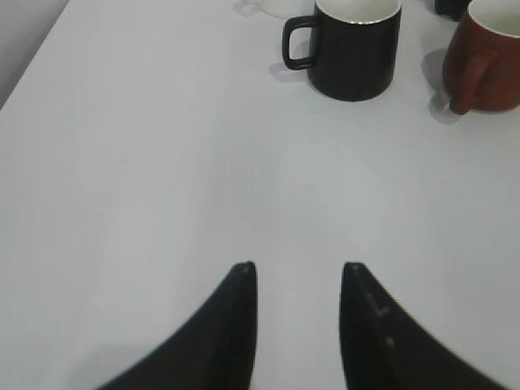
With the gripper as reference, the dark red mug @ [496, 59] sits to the right.
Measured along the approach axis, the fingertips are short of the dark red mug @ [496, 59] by 30.3 centimeters.
